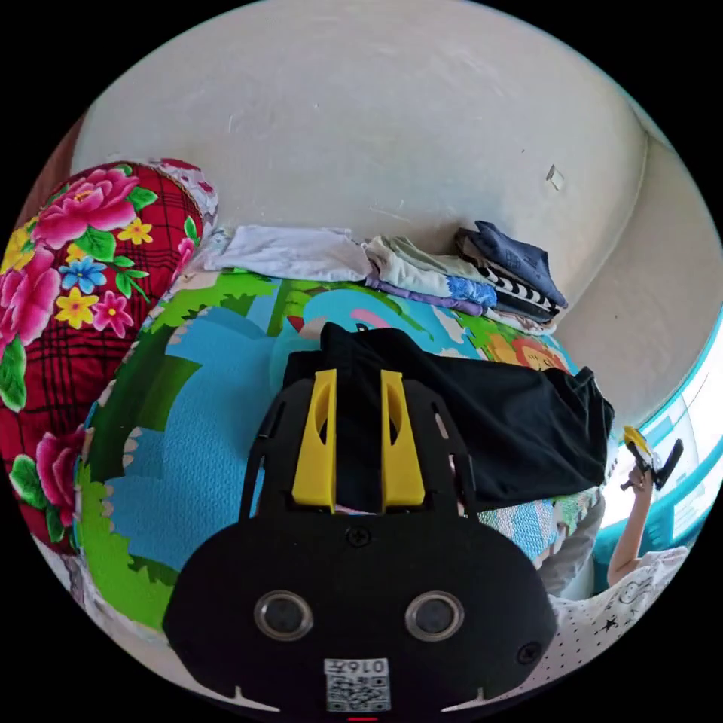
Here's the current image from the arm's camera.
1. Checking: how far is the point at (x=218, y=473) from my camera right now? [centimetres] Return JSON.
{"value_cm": 17}
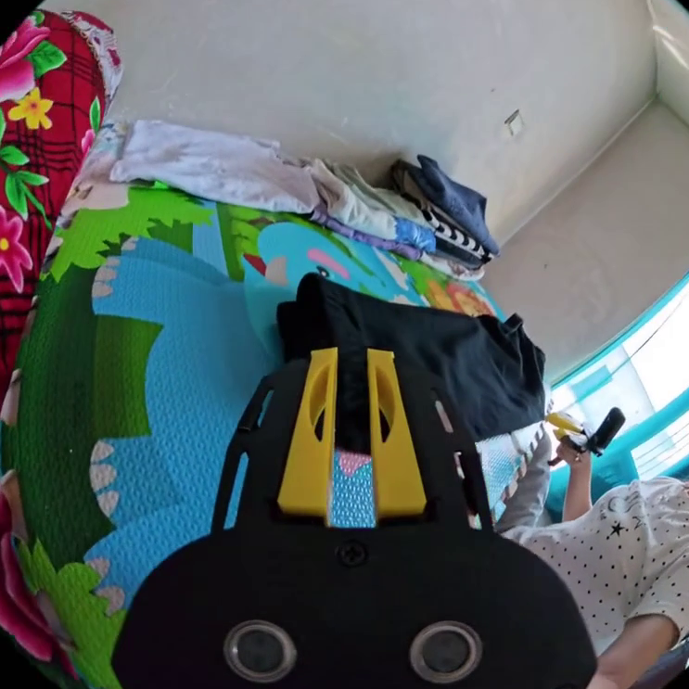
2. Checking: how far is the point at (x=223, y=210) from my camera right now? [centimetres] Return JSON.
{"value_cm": 36}
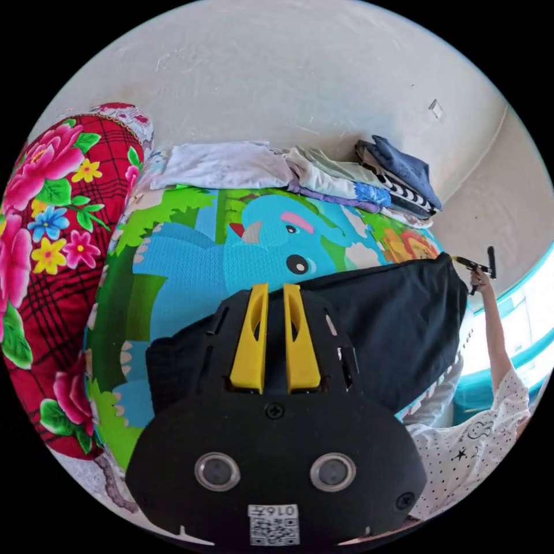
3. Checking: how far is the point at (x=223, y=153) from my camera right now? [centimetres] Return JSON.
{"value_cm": 45}
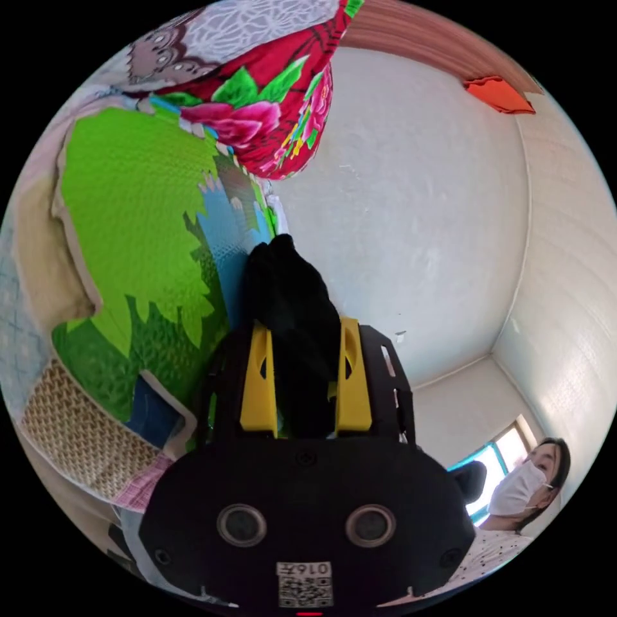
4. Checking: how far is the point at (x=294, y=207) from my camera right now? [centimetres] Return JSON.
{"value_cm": 81}
